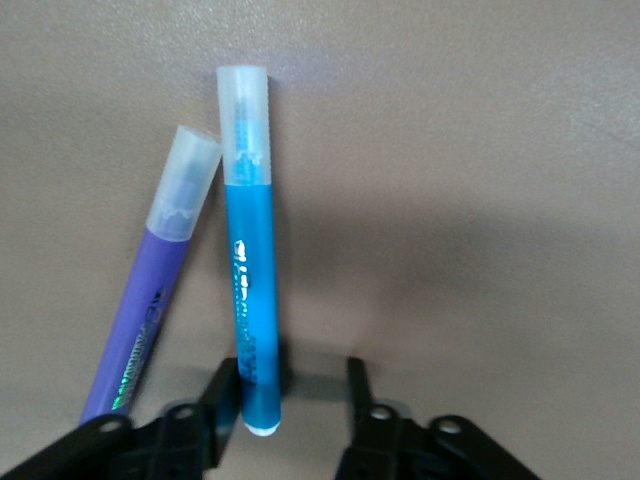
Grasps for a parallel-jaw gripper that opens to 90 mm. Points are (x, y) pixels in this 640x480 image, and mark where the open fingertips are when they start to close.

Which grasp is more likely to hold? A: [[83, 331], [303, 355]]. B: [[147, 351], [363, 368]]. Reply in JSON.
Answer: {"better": "A", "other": "finger_hits_object"}

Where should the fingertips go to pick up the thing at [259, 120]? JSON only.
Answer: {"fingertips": [[95, 258], [312, 270]]}

